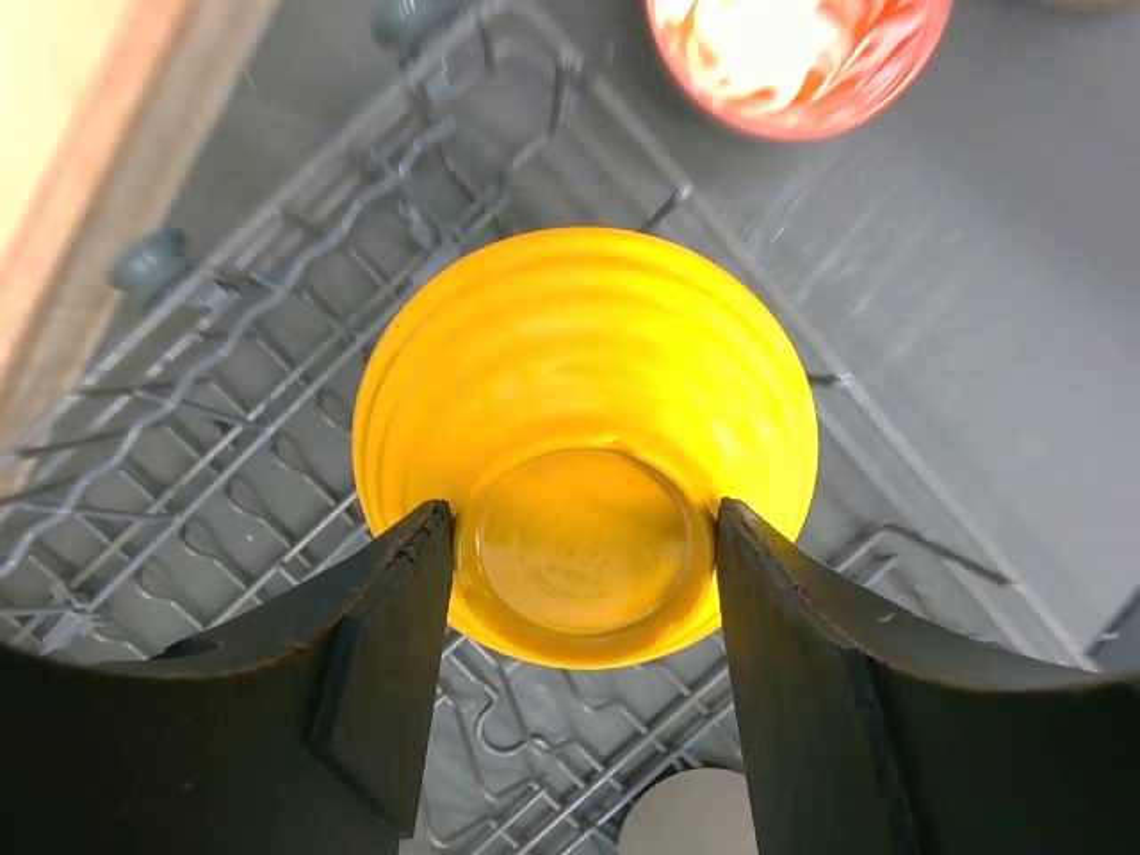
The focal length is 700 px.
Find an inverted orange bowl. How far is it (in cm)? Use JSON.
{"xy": [585, 410], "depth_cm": 14.1}
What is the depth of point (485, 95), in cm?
30.8
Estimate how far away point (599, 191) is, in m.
0.32
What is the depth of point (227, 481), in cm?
31.8
